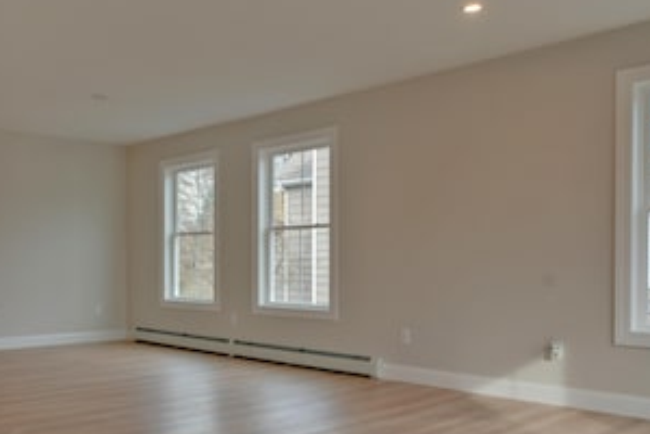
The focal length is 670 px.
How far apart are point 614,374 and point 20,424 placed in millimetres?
4055

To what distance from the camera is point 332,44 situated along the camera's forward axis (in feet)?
16.9

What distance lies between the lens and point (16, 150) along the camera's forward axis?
24.9ft

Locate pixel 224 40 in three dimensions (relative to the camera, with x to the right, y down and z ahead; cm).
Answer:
(-76, -128, 491)

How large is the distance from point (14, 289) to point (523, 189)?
564 cm

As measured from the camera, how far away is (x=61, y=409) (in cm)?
436

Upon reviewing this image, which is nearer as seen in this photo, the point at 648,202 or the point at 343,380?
the point at 648,202

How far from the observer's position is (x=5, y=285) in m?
7.38

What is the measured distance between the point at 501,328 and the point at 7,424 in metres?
3.76

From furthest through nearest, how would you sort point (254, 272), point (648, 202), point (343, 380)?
1. point (254, 272)
2. point (343, 380)
3. point (648, 202)

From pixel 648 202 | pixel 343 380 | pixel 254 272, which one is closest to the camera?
pixel 648 202

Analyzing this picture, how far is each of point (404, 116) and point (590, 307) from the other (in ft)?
7.24

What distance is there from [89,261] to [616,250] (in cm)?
592

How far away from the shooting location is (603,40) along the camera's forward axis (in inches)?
206

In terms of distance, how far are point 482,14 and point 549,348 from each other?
2459 millimetres

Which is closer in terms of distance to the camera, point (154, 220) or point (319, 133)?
point (319, 133)

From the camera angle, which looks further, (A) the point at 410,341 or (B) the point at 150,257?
(B) the point at 150,257

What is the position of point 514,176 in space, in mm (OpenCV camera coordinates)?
(1406, -290, 5586)

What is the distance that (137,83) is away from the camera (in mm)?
5901

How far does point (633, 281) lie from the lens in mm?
5023

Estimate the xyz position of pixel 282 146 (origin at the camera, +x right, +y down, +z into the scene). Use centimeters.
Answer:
(-48, -73, 713)

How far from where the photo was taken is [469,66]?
584cm

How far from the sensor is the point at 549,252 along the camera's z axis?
539 cm
